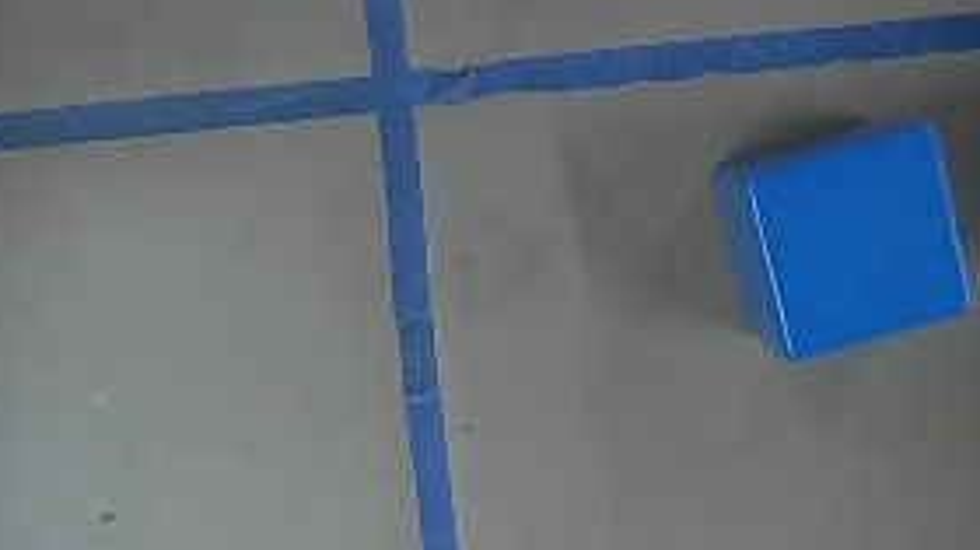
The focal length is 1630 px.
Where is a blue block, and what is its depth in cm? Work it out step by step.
Position in the image: (841, 225)
Edge pixels: (819, 138), (872, 338)
Span in the image = sqrt((872 - 819)^2 + (338 - 138)^2) = 207 px
Physical span: about 5.1 cm
Depth = focal length * physical span / span in the image = 1630 * 5.1 / 207 = 40.2 cm
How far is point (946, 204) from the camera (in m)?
0.404
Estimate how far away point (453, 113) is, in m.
0.443
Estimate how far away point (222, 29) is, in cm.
43.5
